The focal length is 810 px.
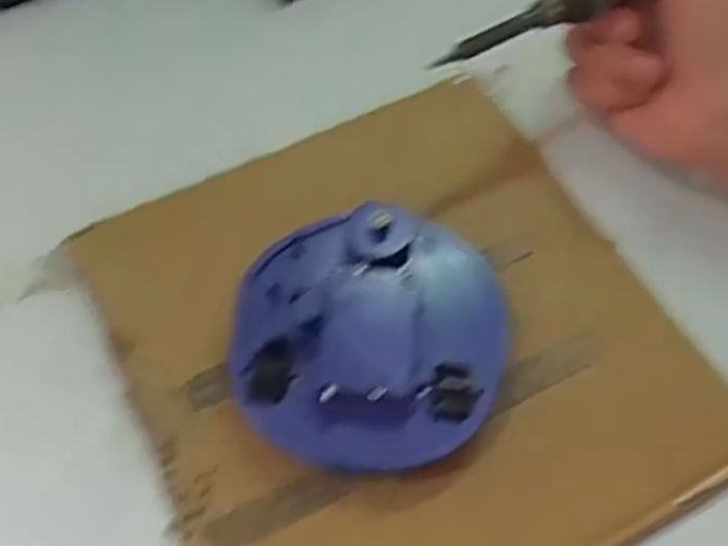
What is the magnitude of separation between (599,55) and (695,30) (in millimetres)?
44

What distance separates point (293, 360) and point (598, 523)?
5.13 inches

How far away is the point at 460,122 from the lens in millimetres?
379

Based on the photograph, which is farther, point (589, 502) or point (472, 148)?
point (472, 148)

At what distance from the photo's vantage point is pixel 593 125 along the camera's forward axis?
0.384m

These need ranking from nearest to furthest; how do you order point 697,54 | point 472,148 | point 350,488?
point 350,488
point 697,54
point 472,148

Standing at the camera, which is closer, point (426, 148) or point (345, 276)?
point (345, 276)

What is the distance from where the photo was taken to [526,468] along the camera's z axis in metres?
0.311

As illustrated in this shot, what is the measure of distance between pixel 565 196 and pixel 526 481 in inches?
5.35

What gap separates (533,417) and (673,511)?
6.2 centimetres

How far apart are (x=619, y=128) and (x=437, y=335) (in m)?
0.140

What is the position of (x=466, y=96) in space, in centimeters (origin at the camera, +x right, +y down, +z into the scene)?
(4.9, -8.4, 38.4)

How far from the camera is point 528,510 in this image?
30.4 cm

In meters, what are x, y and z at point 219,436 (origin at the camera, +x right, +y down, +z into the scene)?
(-0.056, 0.063, 0.311)

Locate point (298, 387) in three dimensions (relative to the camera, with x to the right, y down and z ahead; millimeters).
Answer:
(-25, 44, 312)

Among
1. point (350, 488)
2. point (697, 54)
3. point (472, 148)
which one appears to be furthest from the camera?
point (472, 148)

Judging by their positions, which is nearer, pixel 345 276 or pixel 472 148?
pixel 345 276

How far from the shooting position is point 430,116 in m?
0.378

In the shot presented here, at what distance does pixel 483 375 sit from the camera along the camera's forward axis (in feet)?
1.027

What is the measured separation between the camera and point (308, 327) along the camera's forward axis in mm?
316

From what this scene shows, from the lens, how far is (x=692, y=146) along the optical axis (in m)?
0.350

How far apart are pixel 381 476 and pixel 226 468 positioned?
0.058 metres

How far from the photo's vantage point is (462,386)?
31.1 cm
